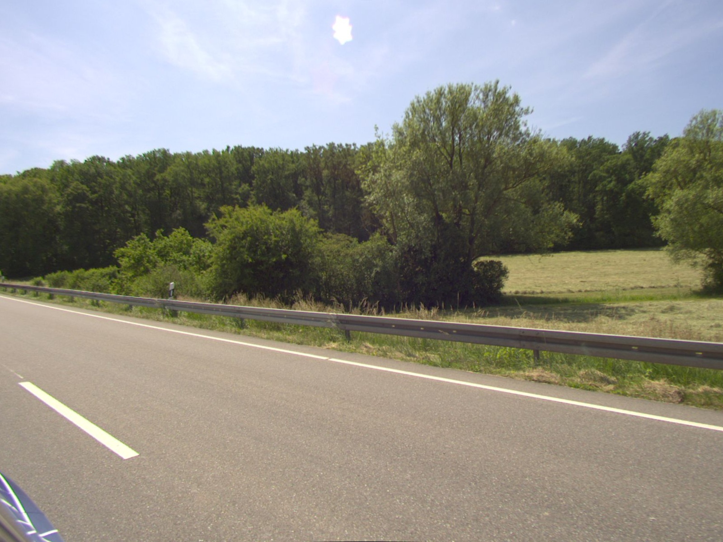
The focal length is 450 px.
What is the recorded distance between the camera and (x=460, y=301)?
29.6m

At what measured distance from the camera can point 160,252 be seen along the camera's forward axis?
38.3 metres

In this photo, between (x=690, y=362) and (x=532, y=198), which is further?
(x=532, y=198)

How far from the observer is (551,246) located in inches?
1238

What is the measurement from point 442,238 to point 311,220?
8655 mm

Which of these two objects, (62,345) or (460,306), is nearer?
(62,345)

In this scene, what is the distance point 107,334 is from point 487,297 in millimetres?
23662

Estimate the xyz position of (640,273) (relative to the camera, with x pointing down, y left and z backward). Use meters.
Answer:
(0.28, -31.76, -50.62)

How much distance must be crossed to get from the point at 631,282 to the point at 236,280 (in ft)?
116

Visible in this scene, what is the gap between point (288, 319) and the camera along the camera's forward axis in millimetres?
10523

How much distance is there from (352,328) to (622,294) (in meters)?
29.3

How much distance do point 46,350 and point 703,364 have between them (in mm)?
11178

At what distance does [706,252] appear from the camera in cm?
2933

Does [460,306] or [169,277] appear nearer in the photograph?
[169,277]

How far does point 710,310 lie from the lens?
72.5ft

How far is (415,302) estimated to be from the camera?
95.8ft

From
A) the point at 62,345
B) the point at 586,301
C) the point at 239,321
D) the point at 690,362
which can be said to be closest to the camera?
the point at 690,362

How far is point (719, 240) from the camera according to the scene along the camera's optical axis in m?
28.9

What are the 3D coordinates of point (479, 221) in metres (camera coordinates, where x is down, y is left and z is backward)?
(-3.02, -7.45, -28.39)

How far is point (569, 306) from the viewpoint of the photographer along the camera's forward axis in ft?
87.4

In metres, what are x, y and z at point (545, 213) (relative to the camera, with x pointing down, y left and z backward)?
(-3.70, -12.17, -29.57)

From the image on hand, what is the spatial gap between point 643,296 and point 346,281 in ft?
65.4

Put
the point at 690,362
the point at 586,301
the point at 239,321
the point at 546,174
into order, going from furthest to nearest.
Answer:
the point at 586,301 → the point at 546,174 → the point at 239,321 → the point at 690,362
